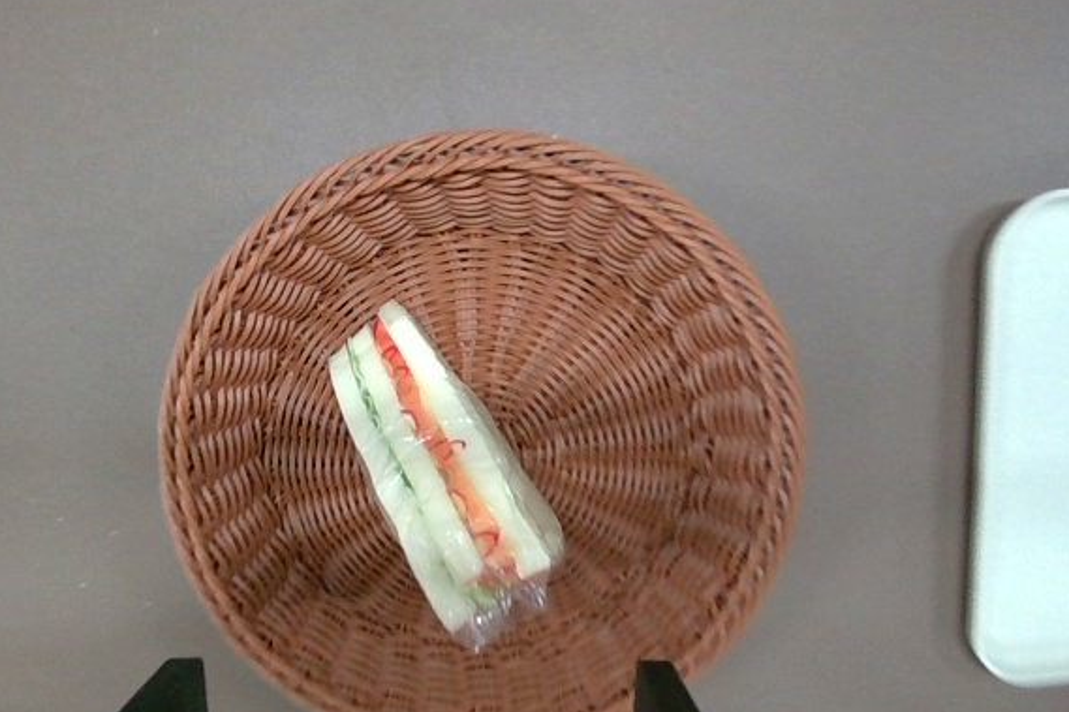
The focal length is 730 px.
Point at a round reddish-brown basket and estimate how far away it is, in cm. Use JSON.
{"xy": [664, 316], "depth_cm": 35.6}
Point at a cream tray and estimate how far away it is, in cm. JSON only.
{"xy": [1030, 466], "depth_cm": 38.8}
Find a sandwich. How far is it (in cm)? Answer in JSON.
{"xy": [438, 470], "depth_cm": 28.9}
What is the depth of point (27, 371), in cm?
37.1
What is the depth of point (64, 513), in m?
0.39
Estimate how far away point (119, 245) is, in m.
0.36
